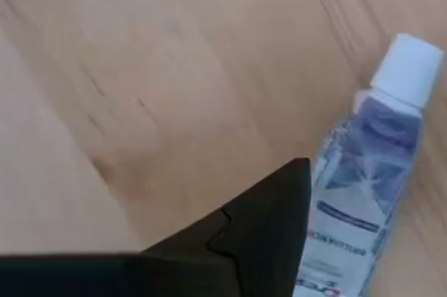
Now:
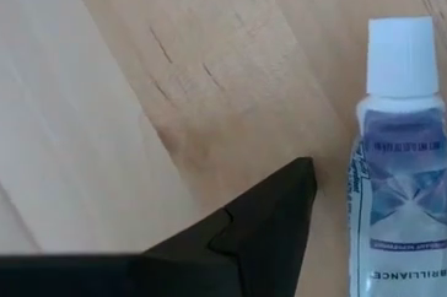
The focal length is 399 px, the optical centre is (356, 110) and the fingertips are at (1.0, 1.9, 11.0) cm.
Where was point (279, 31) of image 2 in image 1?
[209, 66]
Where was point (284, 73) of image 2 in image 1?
[216, 104]
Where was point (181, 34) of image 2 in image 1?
[114, 72]
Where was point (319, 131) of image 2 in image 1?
[251, 158]
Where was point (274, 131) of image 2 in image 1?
[205, 155]
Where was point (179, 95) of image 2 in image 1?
[112, 126]
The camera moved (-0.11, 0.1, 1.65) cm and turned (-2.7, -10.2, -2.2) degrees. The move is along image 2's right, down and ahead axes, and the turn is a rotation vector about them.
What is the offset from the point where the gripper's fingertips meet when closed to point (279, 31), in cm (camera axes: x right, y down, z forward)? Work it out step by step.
Match in image 1: (209, 66)
Lens distortion: small
Corrected for the turn = (209, 66) rotated by (2.7, 10.2, 2.2) degrees = (287, 45)
Parallax in y = 45 - 31 = 14 px
Pixels from centre = 45 - 110 = -65 px
Depth = (focal length × move down - pixels from centre × move ahead) / parallax = (399 × 0.1 - (-65) × 1.65) / 14 = (39.9 - (-107.25)) / 14 = 147.15 / 14 = 10.5 cm
Right of the camera = (x - centre x) × depth / focal length = (279 - 356) × 10.5 / 399 = -2.0 cm
Down from the camera = (y - centre y) × depth / focal length = (31 - 110) × 10.5 / 399 = -2.1 cm
From the fingertips = (right, down, depth) - fingertips = (-2.0, -2.1, 10.5) - (1.0, 1.9, 11.0) = (-3.0, -4.0, -0.5) cm
Is that point where the fingertips would close? no
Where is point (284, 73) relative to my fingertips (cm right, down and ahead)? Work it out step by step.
Match in image 1: (216, 104)
Lens distortion: small
Corrected for the turn = (216, 104) rotated by (2.7, 10.2, 2.2) degrees = (292, 82)
Parallax in y = 82 - 73 = 9 px, too small to triangulate
Depth by eye ≈ 9.9 cm
Right of the camera = (x - centre x) × depth / focal length = (284 - 356) × 9.9 / 399 = -1.8 cm
Down from the camera = (y - centre y) × depth / focal length = (73 - 110) × 9.9 / 399 = -0.9 cm
From the fingertips = (right, down, depth) - fingertips = (-1.8, -0.9, 9.9) - (1.0, 1.9, 11.0) = (-2.8, -2.8, -1.1) cm
Is that point where the fingertips would close? no
